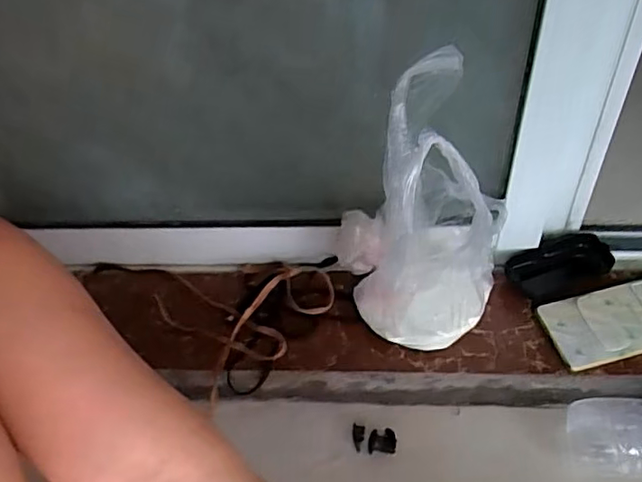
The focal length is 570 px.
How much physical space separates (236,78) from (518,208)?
0.980 feet

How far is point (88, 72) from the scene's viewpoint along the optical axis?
502mm

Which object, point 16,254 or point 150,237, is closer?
point 16,254

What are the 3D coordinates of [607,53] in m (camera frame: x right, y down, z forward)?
(0.228, -0.149, 0.442)

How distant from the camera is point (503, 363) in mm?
545

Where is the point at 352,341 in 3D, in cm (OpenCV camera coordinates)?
(3.1, 10.1, 57.2)

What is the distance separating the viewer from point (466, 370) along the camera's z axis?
541 mm

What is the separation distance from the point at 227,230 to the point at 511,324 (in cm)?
31.5

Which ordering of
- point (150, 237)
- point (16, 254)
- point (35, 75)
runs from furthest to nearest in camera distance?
point (150, 237)
point (35, 75)
point (16, 254)

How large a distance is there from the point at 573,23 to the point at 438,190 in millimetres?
195

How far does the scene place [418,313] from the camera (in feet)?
1.750

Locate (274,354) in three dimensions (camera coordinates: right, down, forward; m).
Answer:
(-0.046, 0.111, 0.562)

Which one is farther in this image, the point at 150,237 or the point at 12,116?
the point at 150,237

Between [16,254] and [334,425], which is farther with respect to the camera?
[334,425]

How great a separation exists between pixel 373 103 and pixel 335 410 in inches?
11.61

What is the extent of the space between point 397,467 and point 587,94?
0.366m

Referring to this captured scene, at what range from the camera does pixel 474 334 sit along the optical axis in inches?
22.28

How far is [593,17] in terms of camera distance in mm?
412

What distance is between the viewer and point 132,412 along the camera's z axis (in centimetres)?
28.6

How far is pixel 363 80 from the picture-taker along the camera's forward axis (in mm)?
478

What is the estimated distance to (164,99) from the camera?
1.694 ft

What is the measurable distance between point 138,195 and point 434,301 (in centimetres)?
32.8

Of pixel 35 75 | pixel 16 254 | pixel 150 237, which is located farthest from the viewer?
pixel 150 237
